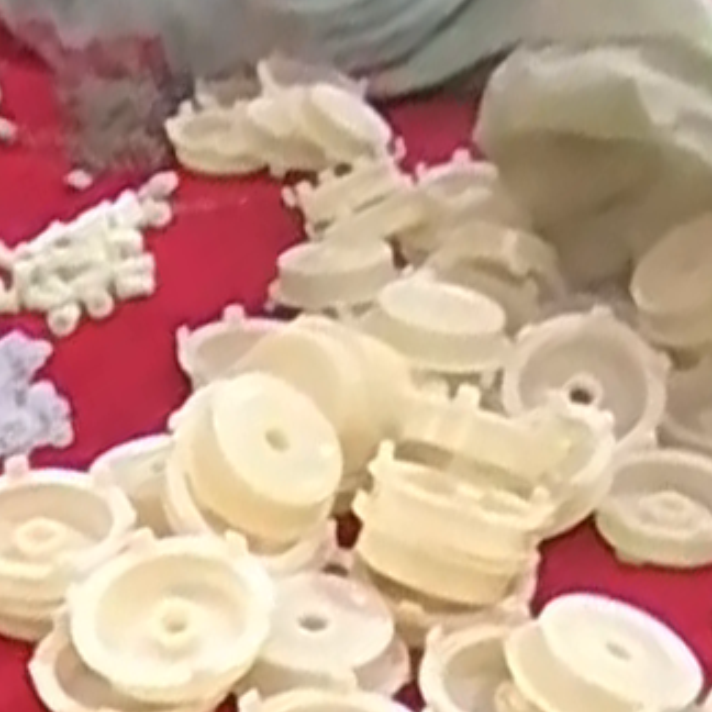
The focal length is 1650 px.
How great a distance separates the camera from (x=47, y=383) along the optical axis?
0.65 meters

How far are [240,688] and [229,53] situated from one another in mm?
534

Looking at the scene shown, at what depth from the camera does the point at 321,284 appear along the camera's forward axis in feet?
2.33

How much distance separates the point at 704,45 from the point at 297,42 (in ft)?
1.07

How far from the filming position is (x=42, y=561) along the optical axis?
1.660ft

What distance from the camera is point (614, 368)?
2.048 ft

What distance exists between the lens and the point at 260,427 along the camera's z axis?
52.7 cm

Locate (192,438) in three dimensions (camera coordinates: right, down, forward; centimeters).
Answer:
(-5.2, 2.6, 52.5)

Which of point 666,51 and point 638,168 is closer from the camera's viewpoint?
point 666,51

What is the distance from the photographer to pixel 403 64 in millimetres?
958

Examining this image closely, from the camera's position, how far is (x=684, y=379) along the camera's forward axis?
64.5 centimetres

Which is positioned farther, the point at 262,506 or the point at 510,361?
the point at 510,361

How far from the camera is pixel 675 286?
674 mm

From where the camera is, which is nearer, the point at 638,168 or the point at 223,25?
the point at 638,168

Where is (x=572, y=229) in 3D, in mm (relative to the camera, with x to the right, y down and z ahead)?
(97, -56, 764)

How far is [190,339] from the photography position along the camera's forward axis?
26.08 inches

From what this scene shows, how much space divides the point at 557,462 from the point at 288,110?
0.36 m

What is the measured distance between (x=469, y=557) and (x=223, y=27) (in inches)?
20.02

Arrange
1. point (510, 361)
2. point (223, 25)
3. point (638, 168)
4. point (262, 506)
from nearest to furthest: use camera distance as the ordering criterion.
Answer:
point (262, 506), point (510, 361), point (638, 168), point (223, 25)

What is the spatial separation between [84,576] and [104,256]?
27.9 centimetres

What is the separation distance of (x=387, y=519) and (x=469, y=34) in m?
0.52

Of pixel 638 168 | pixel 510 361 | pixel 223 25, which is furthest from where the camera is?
pixel 223 25

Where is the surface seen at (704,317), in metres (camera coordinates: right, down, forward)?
(0.134, -0.014, 0.656)
